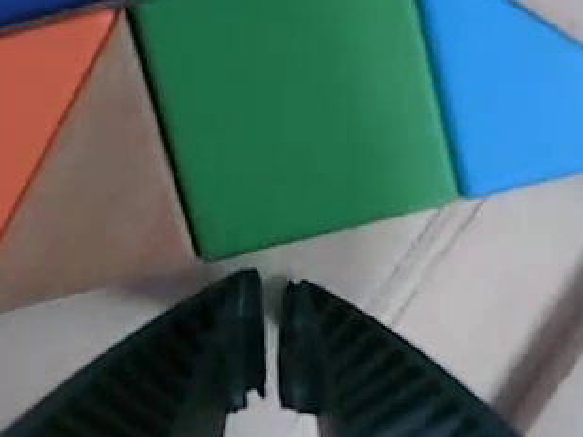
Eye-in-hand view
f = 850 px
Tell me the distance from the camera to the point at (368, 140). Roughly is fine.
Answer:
approximately 12cm
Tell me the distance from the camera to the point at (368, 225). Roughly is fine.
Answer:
approximately 13cm
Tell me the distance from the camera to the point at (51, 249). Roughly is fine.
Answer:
approximately 12cm
